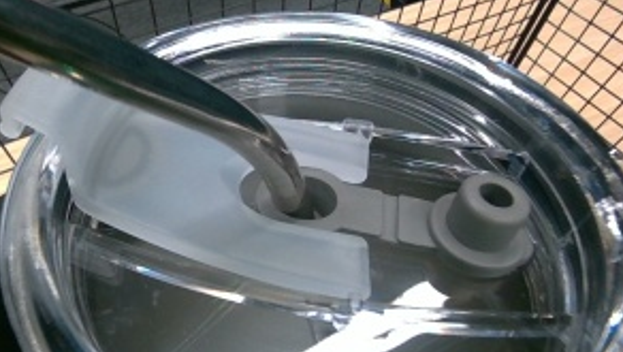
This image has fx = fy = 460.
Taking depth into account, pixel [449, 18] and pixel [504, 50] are 55 mm apart.
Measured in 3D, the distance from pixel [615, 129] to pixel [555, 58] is 76 mm.
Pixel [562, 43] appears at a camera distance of 404 mm.
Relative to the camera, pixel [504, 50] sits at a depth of 393 mm.
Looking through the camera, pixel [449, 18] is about 412 mm away.
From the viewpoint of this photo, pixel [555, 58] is 392 mm away.
